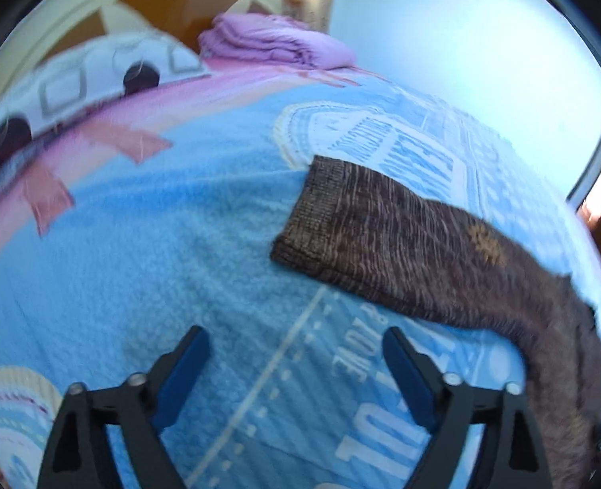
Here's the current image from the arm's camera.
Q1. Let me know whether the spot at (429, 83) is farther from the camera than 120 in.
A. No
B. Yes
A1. A

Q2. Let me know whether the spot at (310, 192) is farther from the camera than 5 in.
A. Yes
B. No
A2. A

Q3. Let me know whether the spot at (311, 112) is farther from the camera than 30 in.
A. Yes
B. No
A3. B

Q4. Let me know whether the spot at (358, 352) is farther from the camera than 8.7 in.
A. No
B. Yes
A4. A

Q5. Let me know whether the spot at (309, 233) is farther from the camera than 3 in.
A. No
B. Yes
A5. B

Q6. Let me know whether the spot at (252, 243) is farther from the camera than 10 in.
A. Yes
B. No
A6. B

